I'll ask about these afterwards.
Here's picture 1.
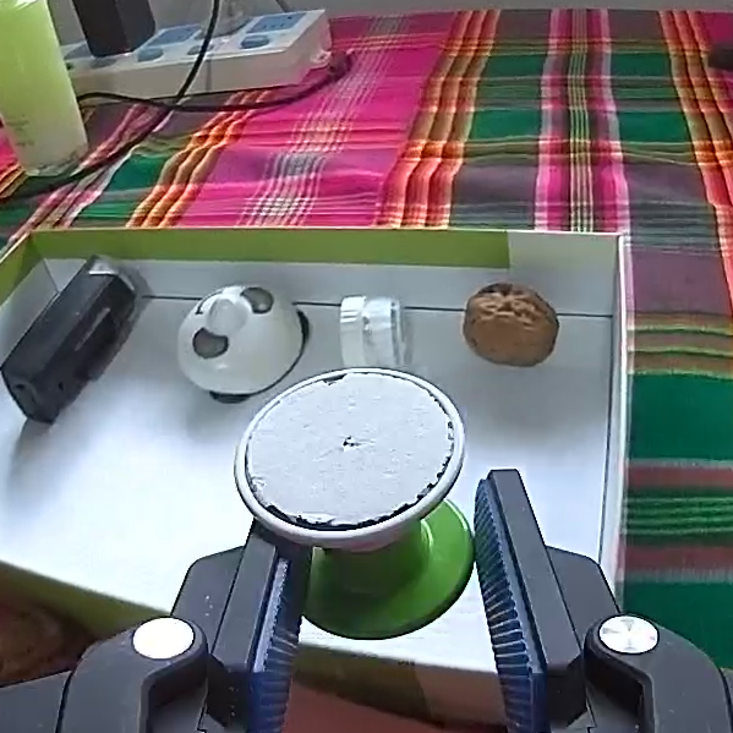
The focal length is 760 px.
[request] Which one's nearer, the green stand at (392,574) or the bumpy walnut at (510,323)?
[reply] That would be the green stand.
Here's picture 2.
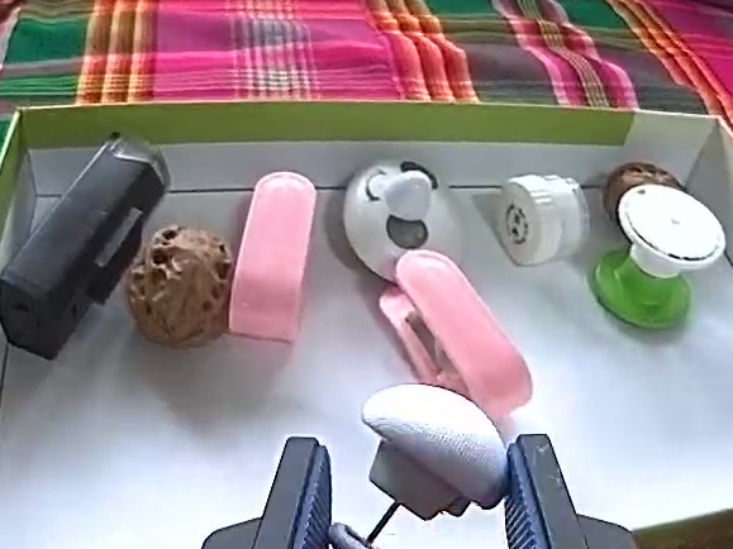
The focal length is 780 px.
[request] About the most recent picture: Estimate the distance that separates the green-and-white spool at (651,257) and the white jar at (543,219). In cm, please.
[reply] Just about 3.4 centimeters.
